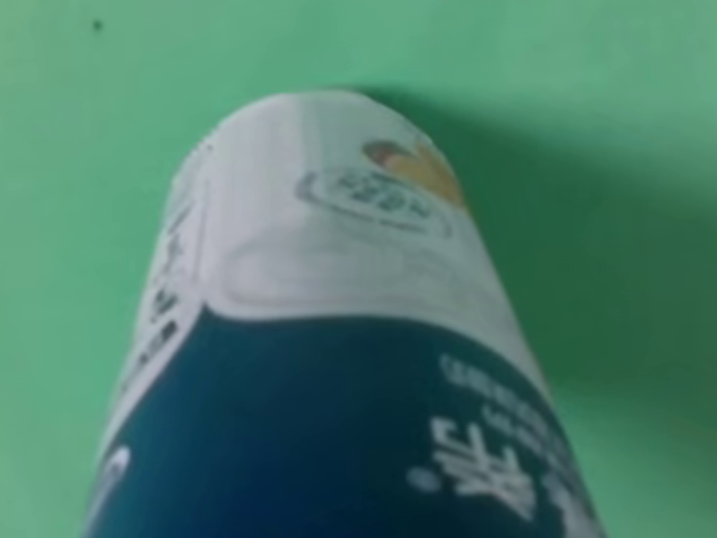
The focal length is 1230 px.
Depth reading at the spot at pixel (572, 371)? Around 9.2 in.
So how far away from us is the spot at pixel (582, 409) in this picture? Around 9.3 in.
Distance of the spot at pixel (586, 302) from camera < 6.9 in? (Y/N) N.
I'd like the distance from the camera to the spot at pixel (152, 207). Around 9.1 in.
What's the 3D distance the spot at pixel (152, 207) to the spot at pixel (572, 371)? Around 3.4 in.
